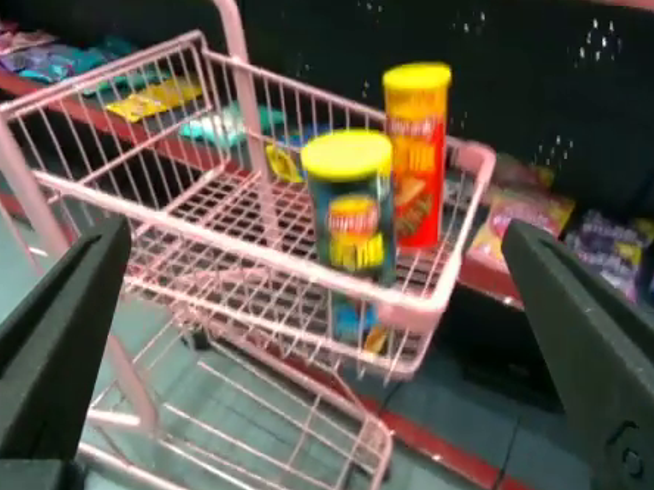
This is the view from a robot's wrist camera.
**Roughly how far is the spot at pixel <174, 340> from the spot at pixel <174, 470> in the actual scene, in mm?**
317 millimeters

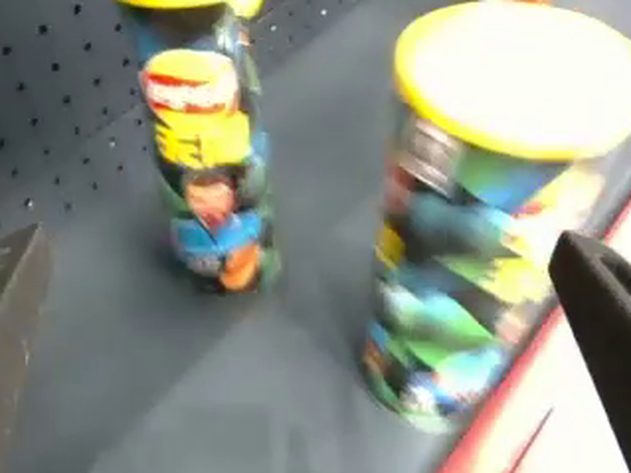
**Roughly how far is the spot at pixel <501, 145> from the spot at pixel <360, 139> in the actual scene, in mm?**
310 millimeters

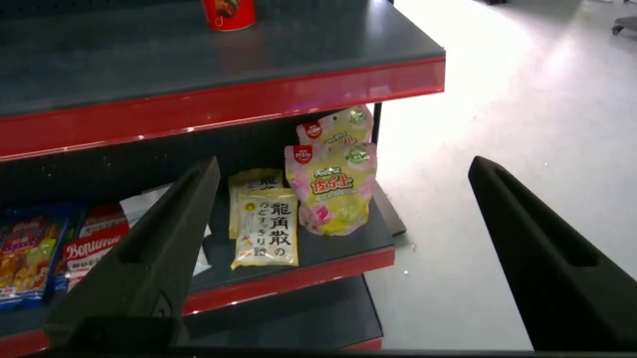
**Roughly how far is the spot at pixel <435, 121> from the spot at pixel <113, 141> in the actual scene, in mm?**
1811 millimeters

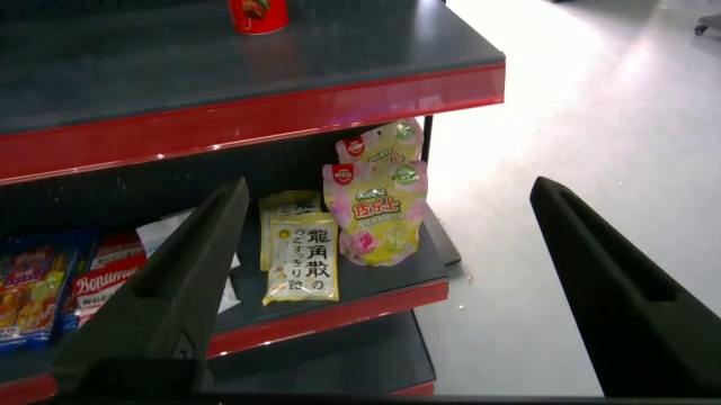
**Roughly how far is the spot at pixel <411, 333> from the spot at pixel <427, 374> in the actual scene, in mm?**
111 millimeters

